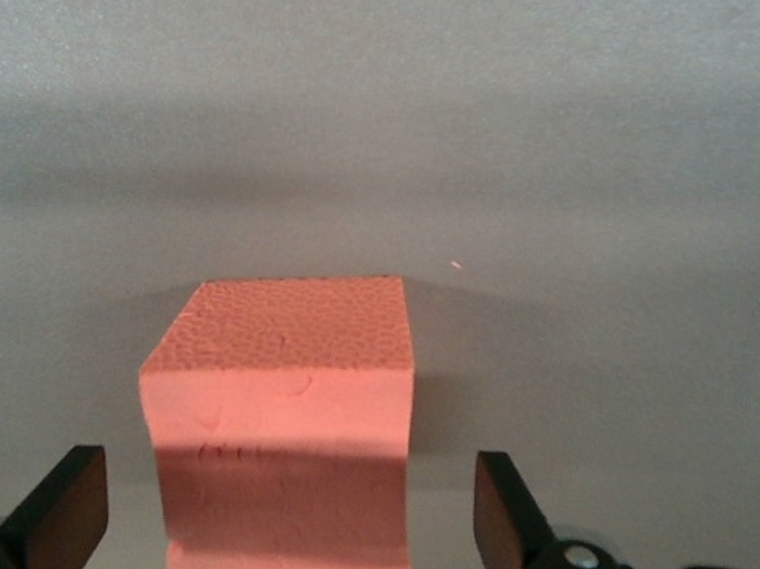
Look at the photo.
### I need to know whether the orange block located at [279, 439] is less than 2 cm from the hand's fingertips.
Nope.

